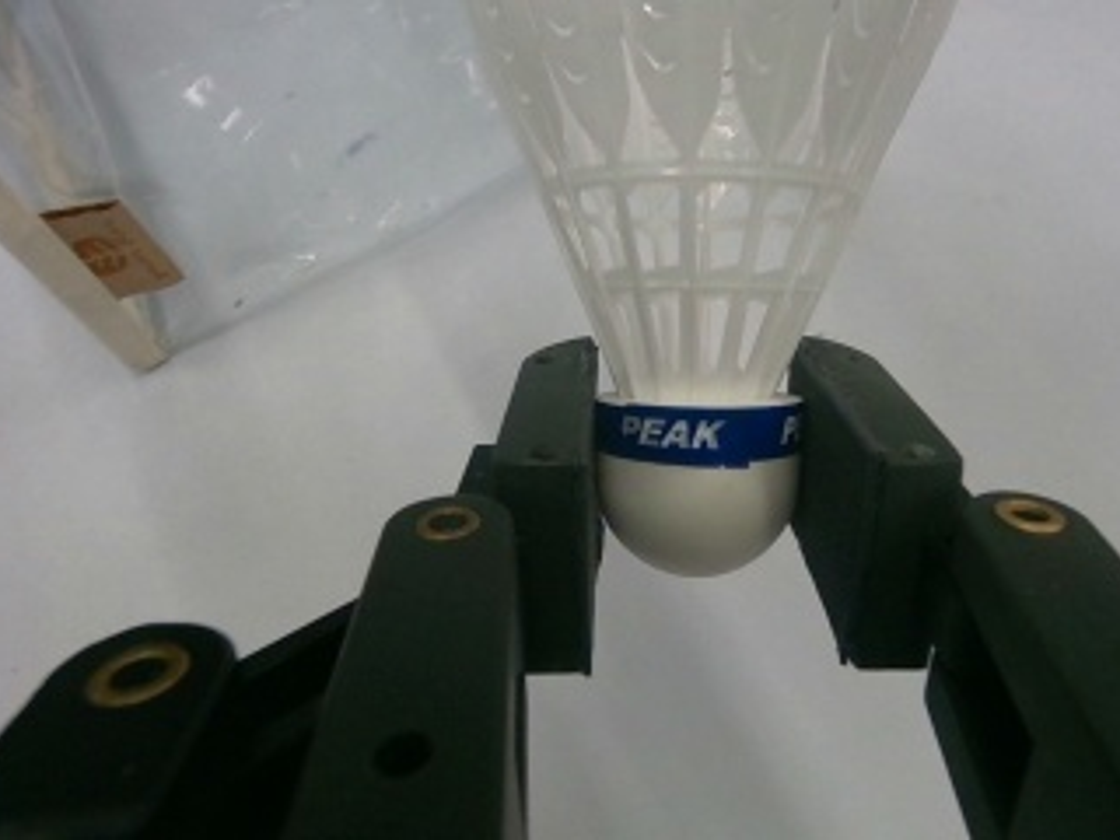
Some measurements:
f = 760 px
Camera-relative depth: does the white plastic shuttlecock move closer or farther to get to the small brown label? farther
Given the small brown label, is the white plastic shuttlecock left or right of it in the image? right
